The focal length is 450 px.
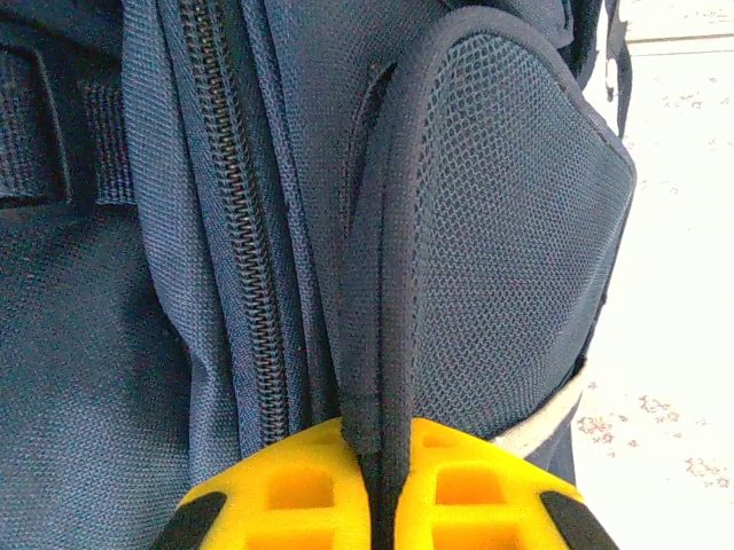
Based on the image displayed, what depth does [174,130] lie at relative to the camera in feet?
0.271

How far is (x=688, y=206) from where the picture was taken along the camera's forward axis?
0.572 m

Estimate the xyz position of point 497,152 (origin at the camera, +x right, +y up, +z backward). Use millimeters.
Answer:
(28, 27, -100)

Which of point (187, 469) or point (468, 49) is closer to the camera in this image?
point (468, 49)

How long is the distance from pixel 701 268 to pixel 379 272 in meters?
0.637

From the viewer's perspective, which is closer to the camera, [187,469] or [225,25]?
[225,25]

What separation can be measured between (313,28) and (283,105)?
1.5 centimetres

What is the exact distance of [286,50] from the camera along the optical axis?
0.258ft

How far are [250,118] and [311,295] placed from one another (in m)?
0.035

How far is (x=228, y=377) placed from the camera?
0.327ft

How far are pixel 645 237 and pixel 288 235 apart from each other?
63.4cm

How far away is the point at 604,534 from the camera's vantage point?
2.11 inches

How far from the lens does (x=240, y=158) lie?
0.266 feet

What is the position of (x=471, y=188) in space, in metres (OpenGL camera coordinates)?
(0.021, 0.019, -0.097)

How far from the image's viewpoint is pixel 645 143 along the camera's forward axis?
606mm

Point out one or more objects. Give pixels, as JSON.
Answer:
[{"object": "mesh side pocket", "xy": [505, 229]}]

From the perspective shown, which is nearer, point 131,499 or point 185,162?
point 185,162

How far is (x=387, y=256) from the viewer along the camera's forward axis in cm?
7.2
